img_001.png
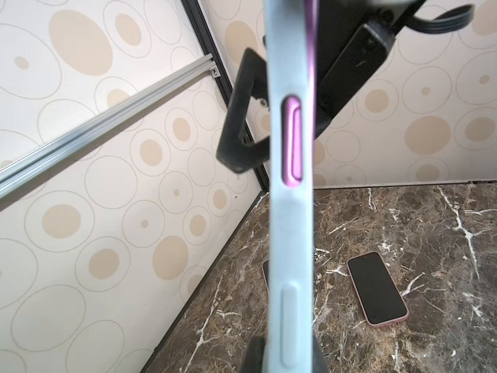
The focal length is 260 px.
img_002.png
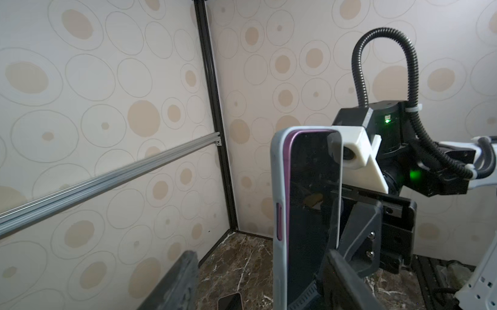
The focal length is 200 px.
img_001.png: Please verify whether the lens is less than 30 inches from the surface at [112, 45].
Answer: Yes
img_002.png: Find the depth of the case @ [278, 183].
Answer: 4.7 inches
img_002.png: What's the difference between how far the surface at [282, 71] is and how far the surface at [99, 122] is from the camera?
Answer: 7.5 inches
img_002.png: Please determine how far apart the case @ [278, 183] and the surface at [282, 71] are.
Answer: 27.3 inches
